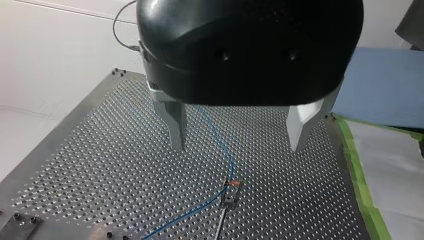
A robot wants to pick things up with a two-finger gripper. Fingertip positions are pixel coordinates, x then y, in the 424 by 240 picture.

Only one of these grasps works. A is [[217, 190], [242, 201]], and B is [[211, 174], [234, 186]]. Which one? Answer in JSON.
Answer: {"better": "A", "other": "misses"}

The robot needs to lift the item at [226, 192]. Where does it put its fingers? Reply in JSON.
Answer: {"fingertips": [[220, 186], [239, 203]]}

